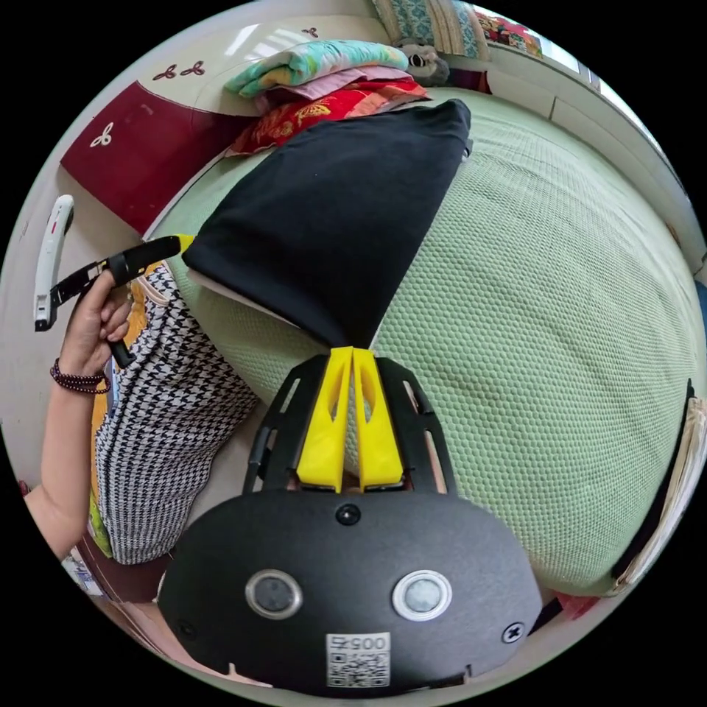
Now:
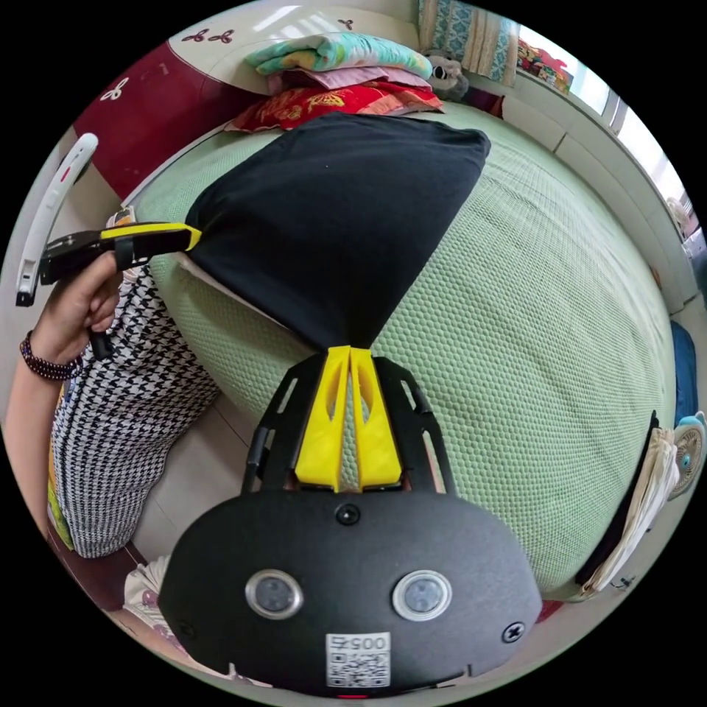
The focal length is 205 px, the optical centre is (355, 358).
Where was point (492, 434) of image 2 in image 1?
[512, 414]
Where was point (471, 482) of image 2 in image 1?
[492, 465]
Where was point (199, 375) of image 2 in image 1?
[237, 384]
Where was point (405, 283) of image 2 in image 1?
[401, 271]
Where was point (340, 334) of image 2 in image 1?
[345, 330]
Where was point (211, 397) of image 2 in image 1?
[251, 405]
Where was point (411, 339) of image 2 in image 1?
[417, 324]
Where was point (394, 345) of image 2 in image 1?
[401, 331]
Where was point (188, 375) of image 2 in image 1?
[227, 385]
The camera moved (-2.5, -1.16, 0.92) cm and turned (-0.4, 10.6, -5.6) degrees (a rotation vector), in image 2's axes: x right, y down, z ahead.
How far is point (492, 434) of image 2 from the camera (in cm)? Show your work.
In image 1: (512, 414)
Lens distortion: too large to triangulate
Estimated depth ≈ 16.0 cm
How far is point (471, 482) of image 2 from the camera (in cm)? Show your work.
In image 1: (492, 465)
Lens distortion: too large to triangulate
Estimated depth ≈ 15.4 cm
